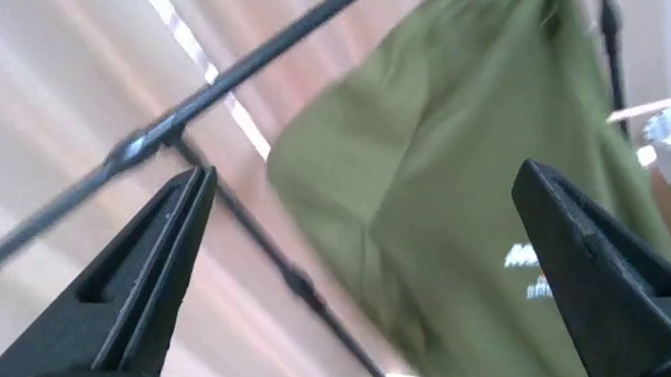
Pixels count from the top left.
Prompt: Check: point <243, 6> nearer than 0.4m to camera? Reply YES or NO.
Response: NO

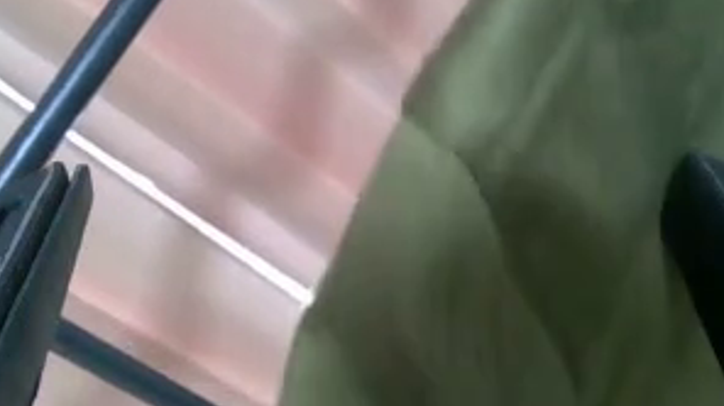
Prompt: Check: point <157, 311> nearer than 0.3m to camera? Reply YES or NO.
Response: NO

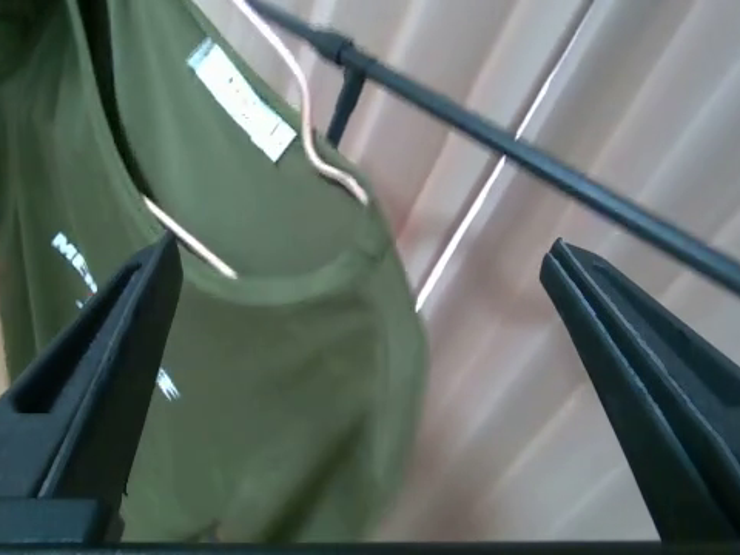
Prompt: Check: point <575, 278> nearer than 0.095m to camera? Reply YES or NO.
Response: NO

